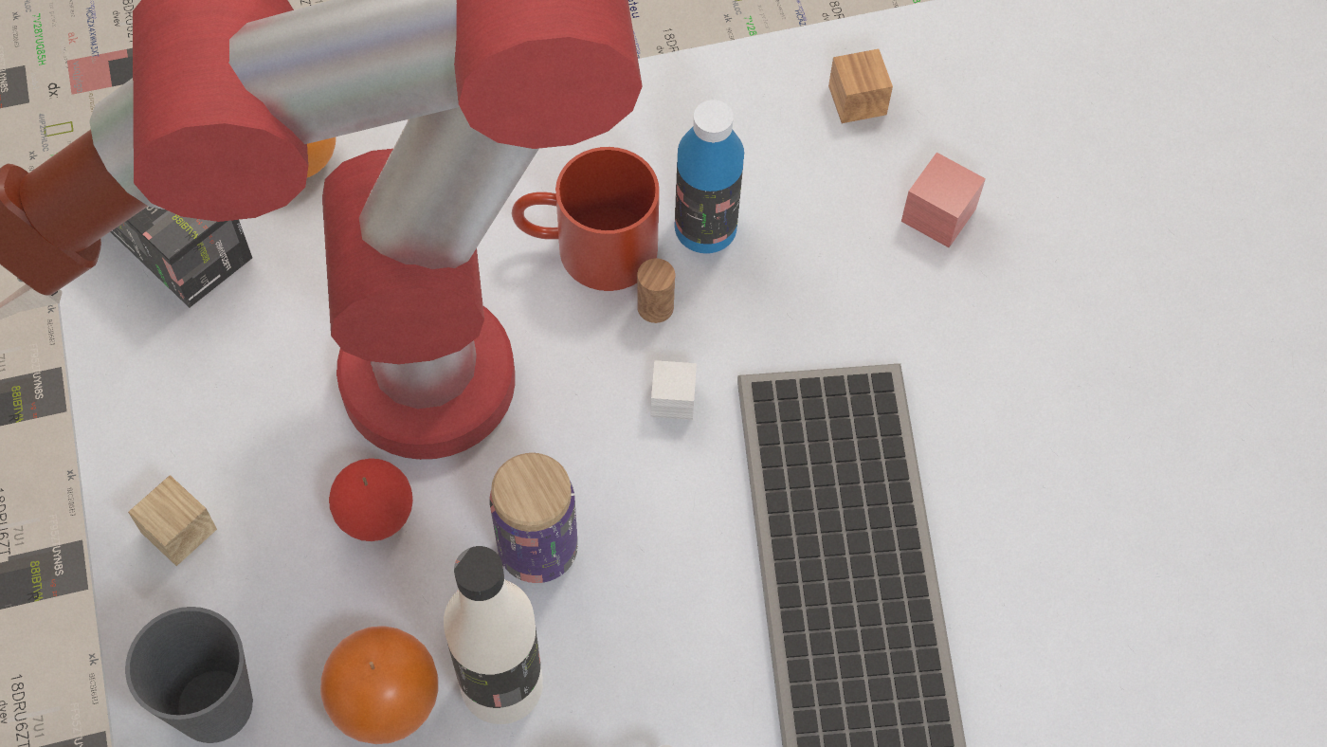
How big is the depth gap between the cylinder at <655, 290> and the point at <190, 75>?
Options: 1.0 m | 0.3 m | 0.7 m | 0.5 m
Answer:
0.3 m
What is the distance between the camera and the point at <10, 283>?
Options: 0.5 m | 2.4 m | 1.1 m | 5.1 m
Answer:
2.4 m
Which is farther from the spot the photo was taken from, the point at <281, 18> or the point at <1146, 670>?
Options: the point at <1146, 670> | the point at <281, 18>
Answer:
the point at <1146, 670>
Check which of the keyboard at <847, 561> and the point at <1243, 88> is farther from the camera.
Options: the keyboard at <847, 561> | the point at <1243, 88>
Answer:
the point at <1243, 88>
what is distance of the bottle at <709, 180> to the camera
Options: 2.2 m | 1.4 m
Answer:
1.4 m
